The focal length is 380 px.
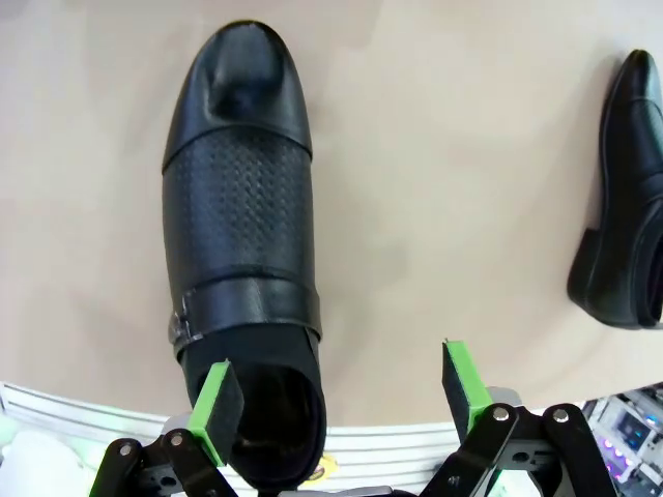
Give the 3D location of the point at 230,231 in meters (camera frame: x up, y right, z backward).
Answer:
(0.011, -0.047, -0.170)

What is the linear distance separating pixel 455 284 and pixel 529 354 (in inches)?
5.15

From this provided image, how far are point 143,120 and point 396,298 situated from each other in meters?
0.21

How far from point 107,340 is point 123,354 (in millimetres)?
16

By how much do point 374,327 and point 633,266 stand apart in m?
0.22

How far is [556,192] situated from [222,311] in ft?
0.92

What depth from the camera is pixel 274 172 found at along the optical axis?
18.2cm

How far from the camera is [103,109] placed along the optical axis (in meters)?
0.19

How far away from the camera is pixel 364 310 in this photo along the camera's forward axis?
27.0 cm

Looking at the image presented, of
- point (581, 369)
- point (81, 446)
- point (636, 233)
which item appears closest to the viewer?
point (636, 233)

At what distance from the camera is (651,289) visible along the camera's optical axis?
0.775 ft

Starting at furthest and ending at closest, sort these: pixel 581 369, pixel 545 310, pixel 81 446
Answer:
pixel 81 446, pixel 581 369, pixel 545 310

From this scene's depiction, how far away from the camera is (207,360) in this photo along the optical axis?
0.16 meters

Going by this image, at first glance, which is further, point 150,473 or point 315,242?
point 315,242

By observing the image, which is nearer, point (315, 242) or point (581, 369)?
point (315, 242)

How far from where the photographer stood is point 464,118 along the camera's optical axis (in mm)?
245

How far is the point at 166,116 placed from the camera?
0.20 metres

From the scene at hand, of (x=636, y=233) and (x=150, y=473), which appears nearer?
(x=150, y=473)

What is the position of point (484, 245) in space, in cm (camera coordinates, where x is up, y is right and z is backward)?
(0.6, 11.8, -27.7)

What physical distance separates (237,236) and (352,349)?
0.15m

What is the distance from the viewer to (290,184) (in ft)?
0.62

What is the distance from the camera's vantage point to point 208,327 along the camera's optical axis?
0.526ft

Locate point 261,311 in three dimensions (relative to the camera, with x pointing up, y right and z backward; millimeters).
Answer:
(-25, -32, -164)
